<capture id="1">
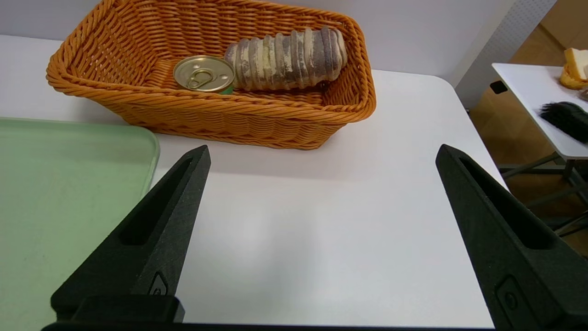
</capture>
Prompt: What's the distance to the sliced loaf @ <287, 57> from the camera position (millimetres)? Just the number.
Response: 348

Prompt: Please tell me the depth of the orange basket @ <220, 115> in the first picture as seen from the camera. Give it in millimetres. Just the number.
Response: 288

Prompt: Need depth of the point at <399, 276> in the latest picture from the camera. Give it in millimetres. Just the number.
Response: 279

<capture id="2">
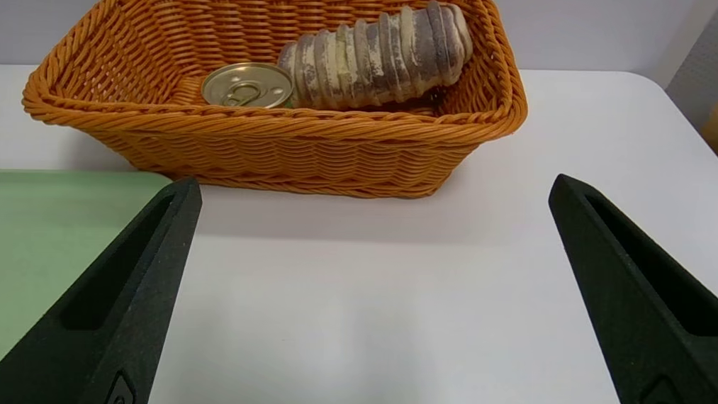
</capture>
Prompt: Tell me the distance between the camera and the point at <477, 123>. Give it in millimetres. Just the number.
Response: 256

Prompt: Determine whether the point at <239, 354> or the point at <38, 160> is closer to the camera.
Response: point at <239, 354>

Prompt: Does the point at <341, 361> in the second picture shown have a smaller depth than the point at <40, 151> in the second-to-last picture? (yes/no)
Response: Yes

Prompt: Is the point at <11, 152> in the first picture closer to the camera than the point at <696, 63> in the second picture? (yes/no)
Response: Yes

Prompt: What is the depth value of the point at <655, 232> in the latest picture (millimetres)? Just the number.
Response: 333

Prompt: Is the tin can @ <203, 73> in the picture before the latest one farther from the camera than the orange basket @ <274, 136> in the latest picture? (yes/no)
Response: Yes

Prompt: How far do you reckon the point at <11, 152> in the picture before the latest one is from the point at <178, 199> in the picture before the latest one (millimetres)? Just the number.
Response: 326

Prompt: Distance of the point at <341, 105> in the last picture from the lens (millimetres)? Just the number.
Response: 365

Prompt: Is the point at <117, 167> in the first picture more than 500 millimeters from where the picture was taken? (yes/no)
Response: No

